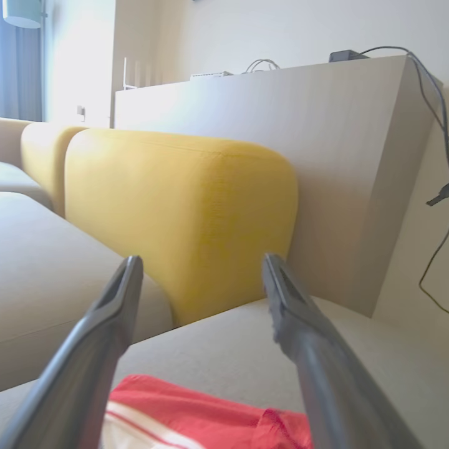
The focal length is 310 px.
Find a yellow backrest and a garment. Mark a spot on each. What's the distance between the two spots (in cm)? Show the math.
Yellow backrest: pixel (182, 200), depth ≈ 68.6 cm
Garment: pixel (163, 416), depth ≈ 29.3 cm
Gap in the image plane ≈ 22.8 cm
Depth gap = 68.6 - 29.3 = 39.3 cm
Total distance = √(gap in the image plane² + depth gap²) = √(22.8² + 39.3²) = 45.4 cm
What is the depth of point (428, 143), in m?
0.732
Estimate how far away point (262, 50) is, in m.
1.128
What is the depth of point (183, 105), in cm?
114.7
